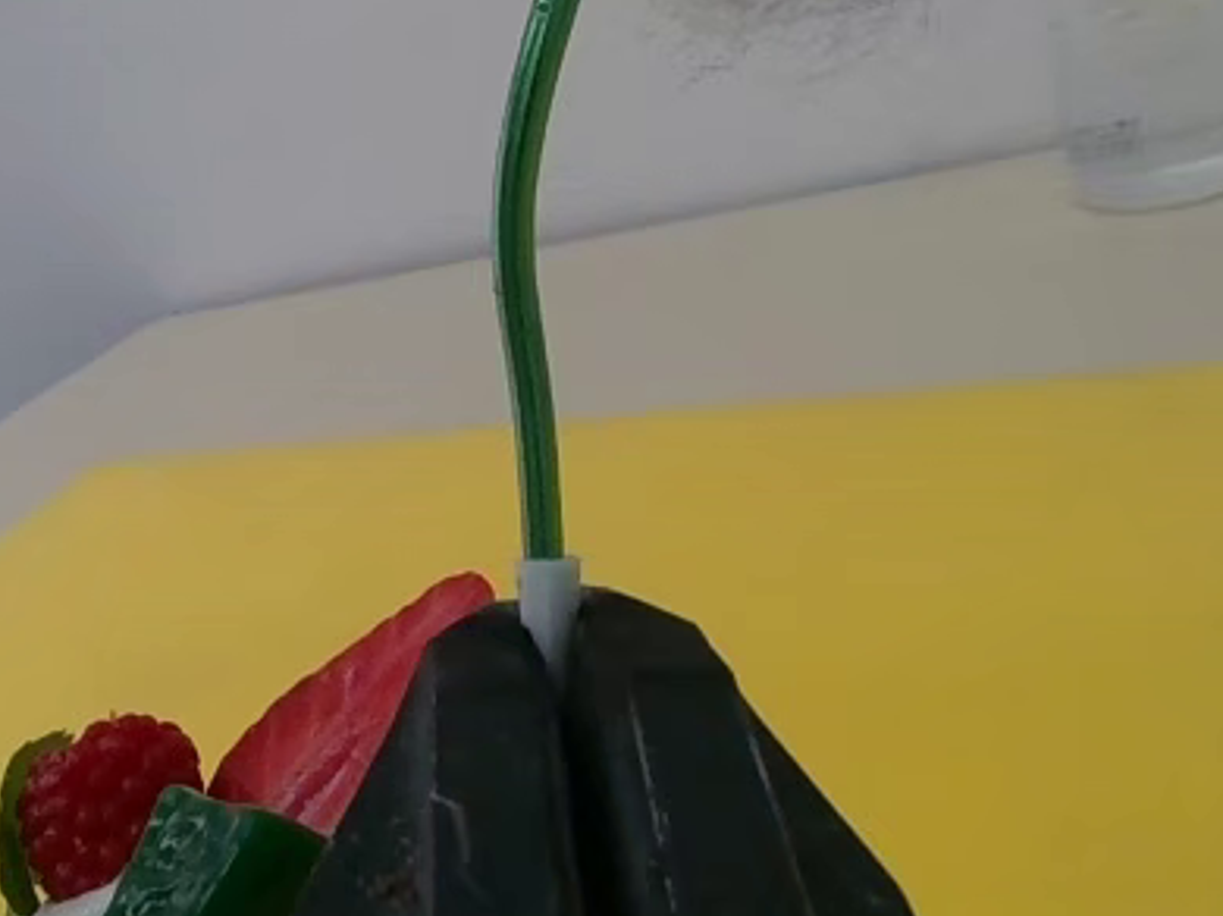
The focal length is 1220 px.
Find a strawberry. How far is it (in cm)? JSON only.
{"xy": [86, 795], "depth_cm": 11.7}
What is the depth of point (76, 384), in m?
0.774
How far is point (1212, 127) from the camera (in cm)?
40.7
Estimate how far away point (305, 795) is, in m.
0.113
